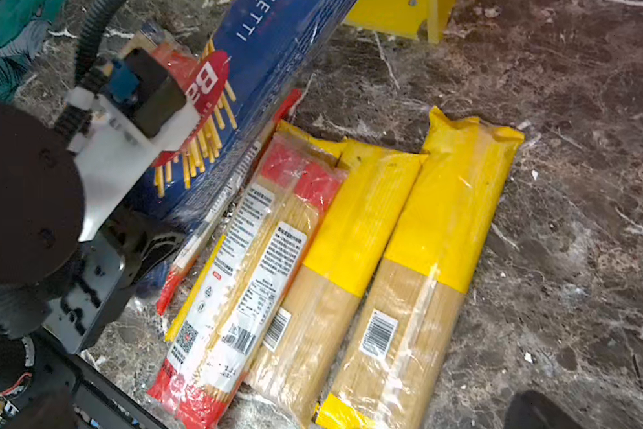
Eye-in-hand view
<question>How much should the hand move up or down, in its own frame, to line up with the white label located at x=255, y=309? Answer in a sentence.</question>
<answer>The up/down offset of the white label located at x=255, y=309 from the tool axis, in the end effector's frame, is 22.9cm down.</answer>
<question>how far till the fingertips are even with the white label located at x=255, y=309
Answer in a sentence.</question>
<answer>Moving straight along its axis, the tool tip reaches the level of the white label located at x=255, y=309 after 26.6cm.</answer>
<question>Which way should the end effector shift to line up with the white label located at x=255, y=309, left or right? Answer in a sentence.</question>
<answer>Horizontally, the white label located at x=255, y=309 is offset from the gripper to the left.</answer>
